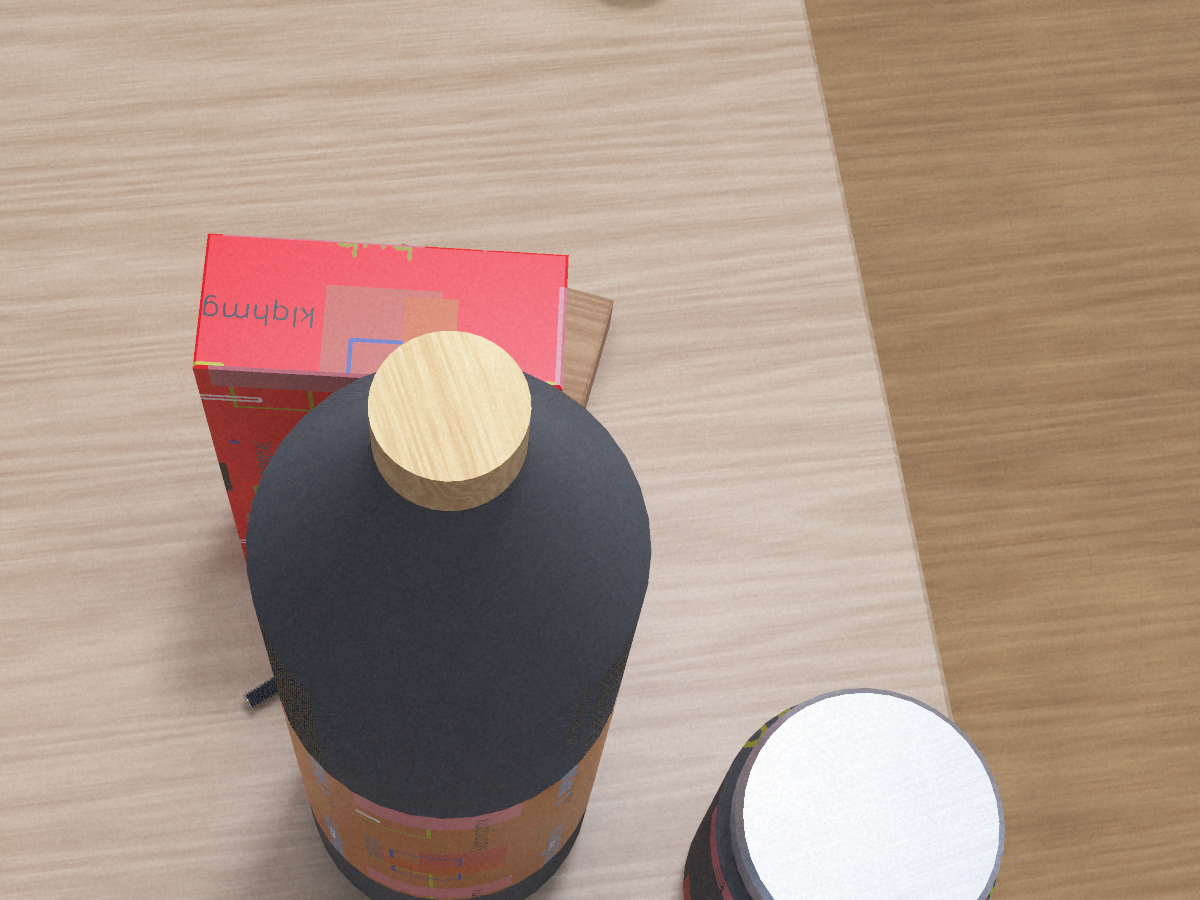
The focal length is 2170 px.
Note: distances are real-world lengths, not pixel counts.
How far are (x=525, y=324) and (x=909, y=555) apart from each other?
0.731 feet

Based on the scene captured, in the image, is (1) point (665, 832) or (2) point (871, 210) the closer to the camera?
(1) point (665, 832)

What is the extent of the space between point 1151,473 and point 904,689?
81.3 centimetres

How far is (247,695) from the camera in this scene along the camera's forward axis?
68.6 cm

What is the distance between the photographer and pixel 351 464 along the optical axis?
428 mm

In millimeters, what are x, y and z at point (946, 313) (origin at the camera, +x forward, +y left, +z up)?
(1506, -240, 95)

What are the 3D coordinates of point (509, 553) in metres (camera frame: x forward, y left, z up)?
(0.426, 0.018, -0.020)

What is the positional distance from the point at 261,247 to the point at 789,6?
1.026 ft

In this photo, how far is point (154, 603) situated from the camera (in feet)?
2.306

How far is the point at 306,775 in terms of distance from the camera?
0.578 metres

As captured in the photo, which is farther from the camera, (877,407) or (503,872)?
(877,407)

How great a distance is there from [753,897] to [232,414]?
0.188 meters

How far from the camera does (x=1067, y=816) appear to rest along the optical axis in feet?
4.531

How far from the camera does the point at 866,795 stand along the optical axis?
57.7cm

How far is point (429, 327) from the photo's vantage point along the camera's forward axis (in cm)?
55.0

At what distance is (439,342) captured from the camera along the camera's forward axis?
40.3cm

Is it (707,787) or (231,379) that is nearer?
(231,379)
